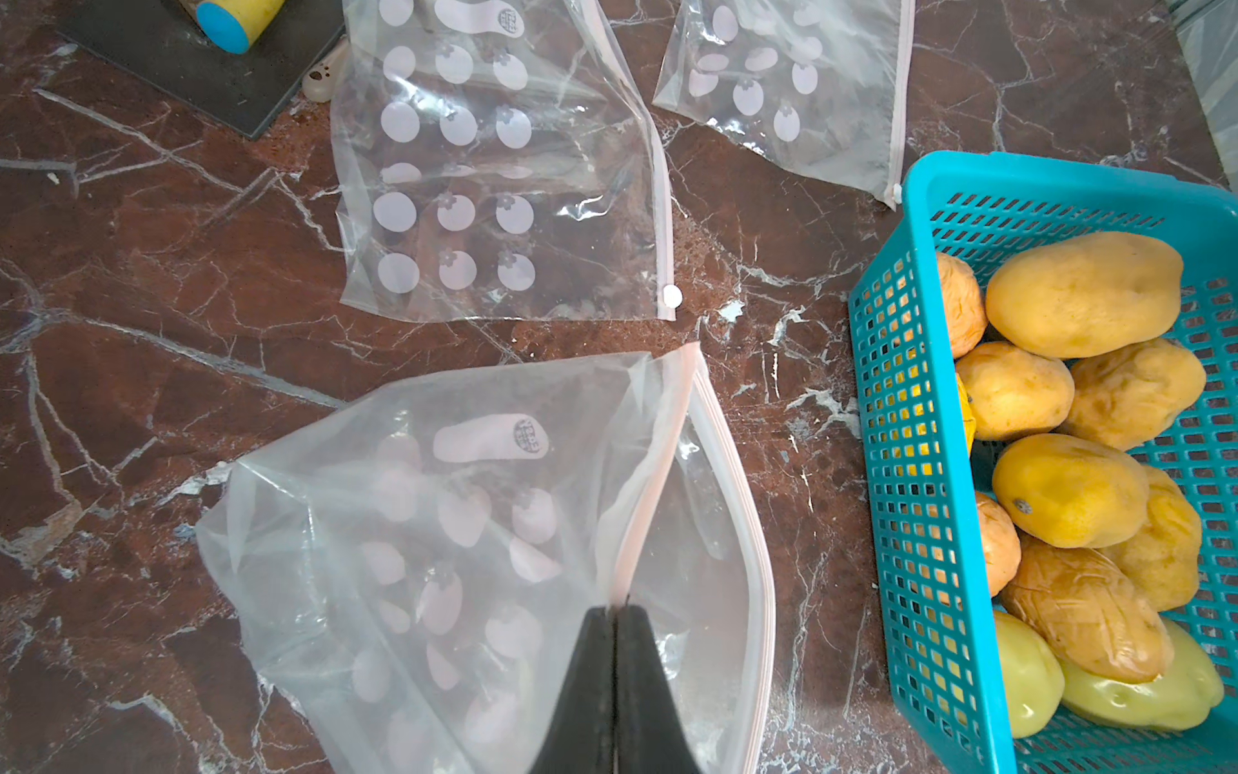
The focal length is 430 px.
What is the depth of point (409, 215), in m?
0.290
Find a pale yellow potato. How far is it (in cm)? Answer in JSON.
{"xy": [1080, 297], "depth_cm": 25.1}
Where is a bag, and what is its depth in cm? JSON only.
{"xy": [505, 184], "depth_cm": 30.7}
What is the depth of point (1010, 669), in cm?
24.2
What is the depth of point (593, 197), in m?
0.316
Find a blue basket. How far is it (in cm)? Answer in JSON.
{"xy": [995, 205], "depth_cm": 27.7}
